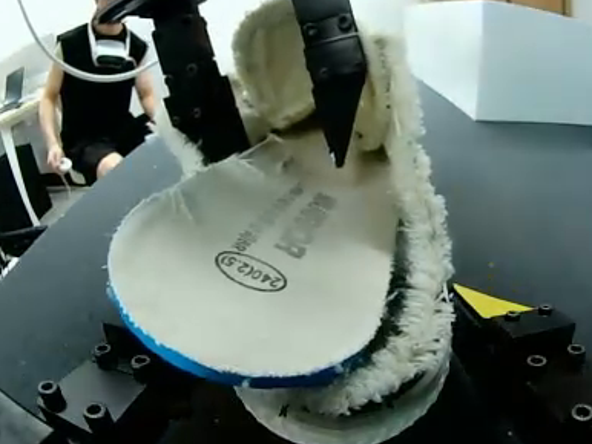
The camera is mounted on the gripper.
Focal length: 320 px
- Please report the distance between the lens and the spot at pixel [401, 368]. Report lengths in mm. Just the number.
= 66
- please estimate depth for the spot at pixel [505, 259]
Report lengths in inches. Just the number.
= 5.5
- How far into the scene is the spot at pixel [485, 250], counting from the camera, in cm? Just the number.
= 14.9
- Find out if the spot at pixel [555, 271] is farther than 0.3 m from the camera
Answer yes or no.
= No.
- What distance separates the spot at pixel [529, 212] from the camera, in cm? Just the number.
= 16.8
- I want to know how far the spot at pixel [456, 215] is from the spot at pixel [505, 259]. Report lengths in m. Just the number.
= 0.046
